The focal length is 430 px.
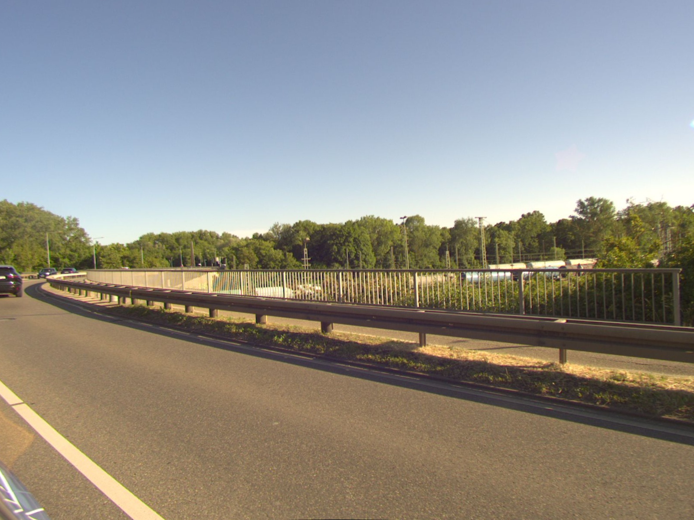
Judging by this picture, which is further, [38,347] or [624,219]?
[624,219]

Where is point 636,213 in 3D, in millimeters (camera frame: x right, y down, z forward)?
(7952, -1228, 11949)

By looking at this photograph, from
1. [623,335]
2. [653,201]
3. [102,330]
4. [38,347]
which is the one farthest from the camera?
[653,201]

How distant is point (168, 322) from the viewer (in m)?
10.6

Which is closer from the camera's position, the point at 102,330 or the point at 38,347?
the point at 38,347

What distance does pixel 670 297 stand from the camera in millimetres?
7411

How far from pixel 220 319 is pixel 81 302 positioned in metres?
10.5

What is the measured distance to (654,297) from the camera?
7962 mm

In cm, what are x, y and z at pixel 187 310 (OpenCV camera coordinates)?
(-422, 130, 1140)

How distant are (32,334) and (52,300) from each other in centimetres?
1085

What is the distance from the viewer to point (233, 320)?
9.33 meters

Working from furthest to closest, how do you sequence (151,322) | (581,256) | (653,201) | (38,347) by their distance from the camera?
(581,256) > (653,201) > (151,322) > (38,347)

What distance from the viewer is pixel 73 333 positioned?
9529 mm

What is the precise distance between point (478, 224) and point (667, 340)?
216ft

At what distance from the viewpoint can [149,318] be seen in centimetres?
1139

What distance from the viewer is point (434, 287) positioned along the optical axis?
391 inches

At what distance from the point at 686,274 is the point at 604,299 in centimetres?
128

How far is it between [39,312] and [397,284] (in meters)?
12.1

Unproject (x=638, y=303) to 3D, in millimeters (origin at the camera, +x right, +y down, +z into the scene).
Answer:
(5011, 723, 7493)

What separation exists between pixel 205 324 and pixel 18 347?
334 centimetres

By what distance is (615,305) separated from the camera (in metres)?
7.70

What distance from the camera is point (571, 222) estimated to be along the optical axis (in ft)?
42.1
